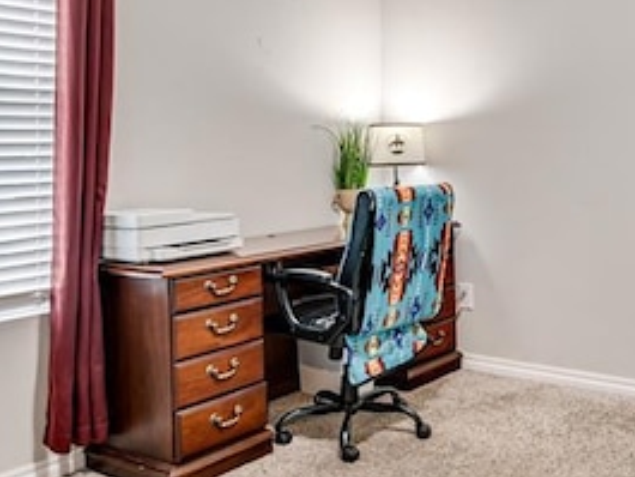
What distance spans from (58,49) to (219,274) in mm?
953

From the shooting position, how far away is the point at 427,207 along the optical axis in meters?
3.05

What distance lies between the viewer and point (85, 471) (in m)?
3.18

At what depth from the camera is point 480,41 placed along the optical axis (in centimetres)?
385

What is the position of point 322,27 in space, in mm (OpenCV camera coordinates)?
(29, -1062, 3983)

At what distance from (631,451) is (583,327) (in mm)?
853

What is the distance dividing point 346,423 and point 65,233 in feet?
3.87

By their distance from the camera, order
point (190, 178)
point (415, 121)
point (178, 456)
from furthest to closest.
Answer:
point (415, 121), point (190, 178), point (178, 456)

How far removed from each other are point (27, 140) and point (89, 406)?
0.93 metres

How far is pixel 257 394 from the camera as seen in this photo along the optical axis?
3121 mm

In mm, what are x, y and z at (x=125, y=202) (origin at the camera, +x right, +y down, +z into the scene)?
(-703, -153, 3277)

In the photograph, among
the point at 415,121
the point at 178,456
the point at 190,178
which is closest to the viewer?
the point at 178,456

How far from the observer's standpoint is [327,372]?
3.92 m

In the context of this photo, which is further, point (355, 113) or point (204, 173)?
point (355, 113)

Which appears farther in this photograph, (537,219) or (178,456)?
(537,219)

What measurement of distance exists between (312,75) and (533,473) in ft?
7.11

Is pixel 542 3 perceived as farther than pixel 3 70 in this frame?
Yes

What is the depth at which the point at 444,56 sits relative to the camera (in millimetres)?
4008

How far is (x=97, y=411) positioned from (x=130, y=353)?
0.22 m

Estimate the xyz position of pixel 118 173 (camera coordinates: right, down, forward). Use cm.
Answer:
(-72, -26, 324)

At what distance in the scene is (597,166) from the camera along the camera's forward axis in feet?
11.4

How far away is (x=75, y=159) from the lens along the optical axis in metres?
2.94

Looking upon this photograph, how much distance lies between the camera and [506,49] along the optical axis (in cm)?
374
